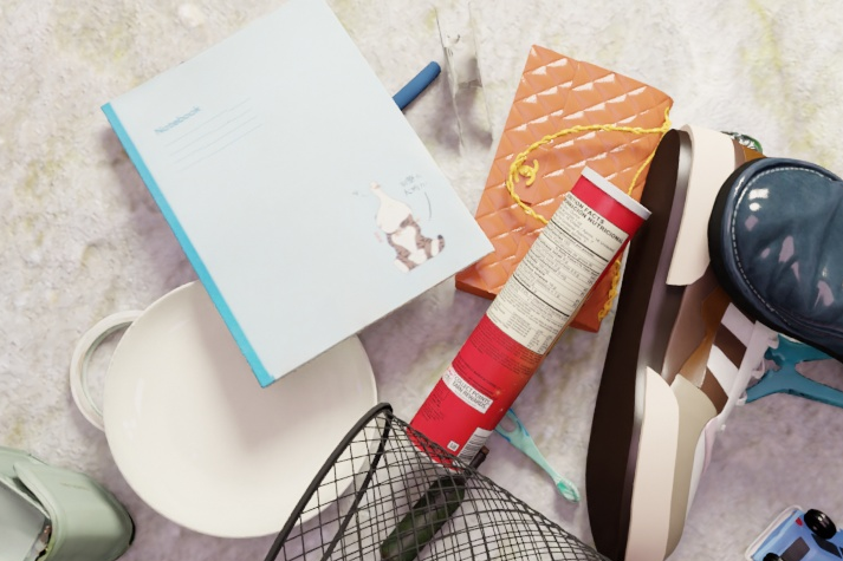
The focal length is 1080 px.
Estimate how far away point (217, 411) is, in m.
0.74
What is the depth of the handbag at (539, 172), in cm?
75.7
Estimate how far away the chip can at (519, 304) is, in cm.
71.7
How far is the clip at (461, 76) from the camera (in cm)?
76.2
